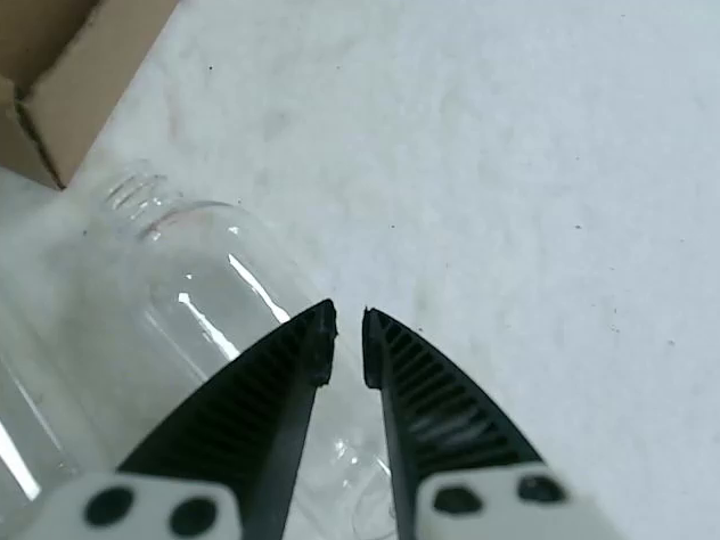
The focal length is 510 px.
depth from camera for the spot at (287,128)
Measure in cm. Tell me briefly.
Answer: From the lens, the spot at (287,128) is about 17.9 centimeters away.
depth from camera for the spot at (71,218)
Measure in cm. Tell me briefly.
Answer: From the lens, the spot at (71,218) is about 15.2 centimeters away.
depth from camera for the spot at (681,191)
Measure in cm. Tell me briefly.
Answer: From the lens, the spot at (681,191) is about 23.6 centimeters away.
